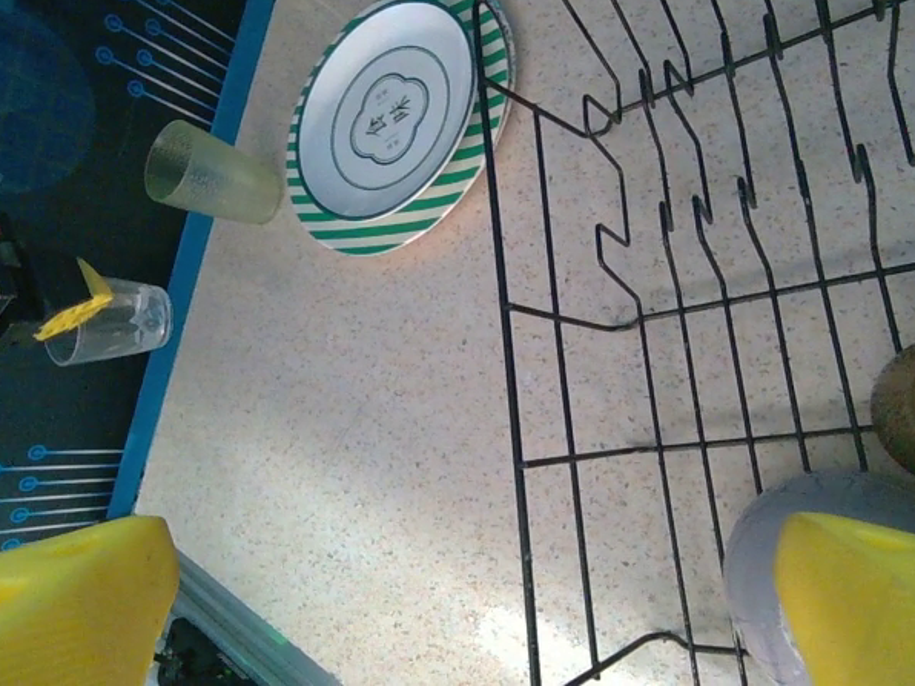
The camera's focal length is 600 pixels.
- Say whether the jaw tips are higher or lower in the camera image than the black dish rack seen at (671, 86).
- lower
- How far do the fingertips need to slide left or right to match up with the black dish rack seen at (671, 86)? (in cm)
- right: 13.9 cm
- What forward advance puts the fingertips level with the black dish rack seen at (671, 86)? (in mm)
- 371 mm
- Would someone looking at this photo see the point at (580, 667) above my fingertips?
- no
